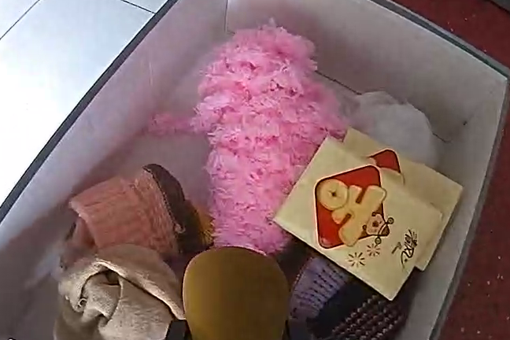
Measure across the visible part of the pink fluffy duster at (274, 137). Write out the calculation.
Physical size ≈ 8.0 cm
Endpoints: (209, 152), (345, 121)
Size in pixels = √((345 − 209)² + (152 − 121)²) = 139 px
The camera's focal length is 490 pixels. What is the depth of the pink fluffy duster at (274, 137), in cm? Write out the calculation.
Distance = focal length × physical size / size in pixels = 490 × 8.0 / 139 = 28.2 cm
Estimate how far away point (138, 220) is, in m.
0.259
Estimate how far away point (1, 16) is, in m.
1.055
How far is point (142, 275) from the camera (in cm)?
21.4
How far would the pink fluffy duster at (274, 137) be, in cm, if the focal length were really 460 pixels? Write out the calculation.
Distance = focal length × physical size / size in pixels = 460 × 8.0 / 139 = 26.5 cm
